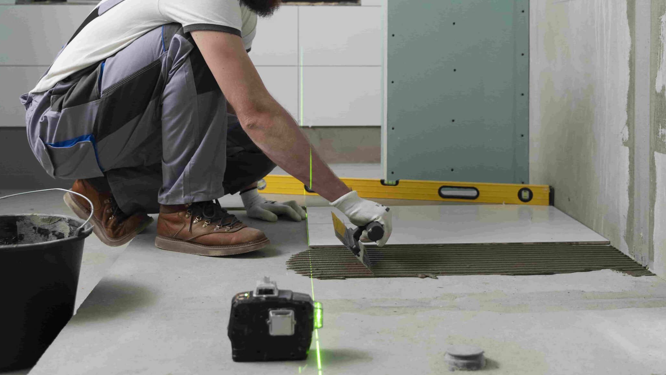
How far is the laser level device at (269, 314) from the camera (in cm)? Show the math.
Opposite edges: (229, 319), (322, 319)
Actual size ≈ 13.9 cm
Size in pixels = 322 - 229 = 93 px
Focal length ≈ 640 px
Distance = focal length × actual size / size in pixels = 640 × 13.9 / 93 = 95.7 cm
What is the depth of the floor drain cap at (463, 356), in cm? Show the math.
Opposite edges: (445, 358), (485, 358)
Actual size ≈ 5.9 cm
Size in pixels = 485 - 445 = 40 px
Distance = focal length × actual size / size in pixels = 640 × 5.9 / 40 = 94.4 cm
